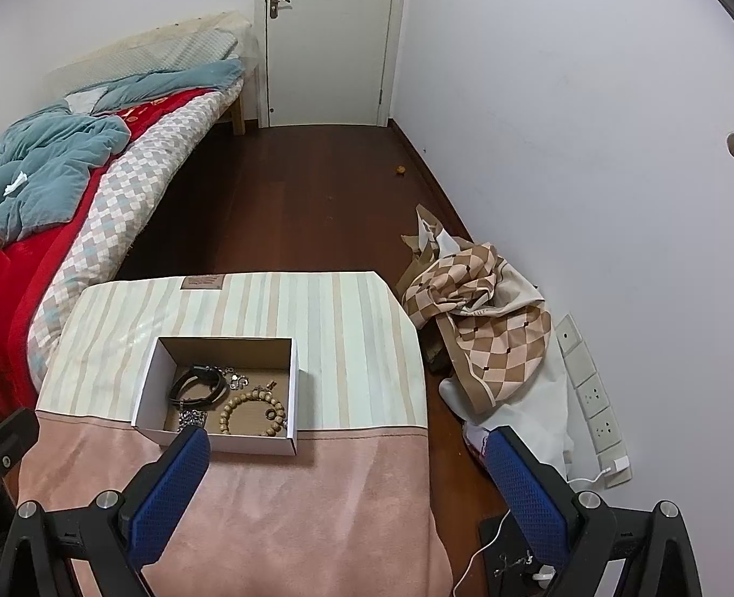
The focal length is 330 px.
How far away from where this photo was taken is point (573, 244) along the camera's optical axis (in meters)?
0.713

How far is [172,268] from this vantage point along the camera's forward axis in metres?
1.110

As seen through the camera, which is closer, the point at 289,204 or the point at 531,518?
the point at 531,518

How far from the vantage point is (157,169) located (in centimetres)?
77.1

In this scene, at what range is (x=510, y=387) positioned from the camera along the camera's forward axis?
685 millimetres

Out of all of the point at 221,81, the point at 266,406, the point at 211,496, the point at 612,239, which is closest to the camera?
the point at 211,496

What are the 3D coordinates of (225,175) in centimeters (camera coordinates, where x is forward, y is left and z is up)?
(159.0, 74.4, 67.9)

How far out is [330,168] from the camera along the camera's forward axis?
1.704 meters

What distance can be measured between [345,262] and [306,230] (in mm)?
244

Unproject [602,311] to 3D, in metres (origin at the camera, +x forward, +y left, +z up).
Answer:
(0.621, -0.542, -0.014)

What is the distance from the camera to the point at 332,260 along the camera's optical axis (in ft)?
4.010

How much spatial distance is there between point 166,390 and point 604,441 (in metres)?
0.860

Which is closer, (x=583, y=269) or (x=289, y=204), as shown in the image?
(x=583, y=269)

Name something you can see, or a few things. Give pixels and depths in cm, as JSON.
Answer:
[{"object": "closed white door", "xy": [330, 48], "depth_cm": 172.7}, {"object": "cardboard box", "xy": [273, 443], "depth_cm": 30.1}]

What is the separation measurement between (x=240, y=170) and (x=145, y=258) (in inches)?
29.84

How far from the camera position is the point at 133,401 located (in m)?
0.347

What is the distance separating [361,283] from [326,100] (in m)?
2.069

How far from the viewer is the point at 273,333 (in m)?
0.449
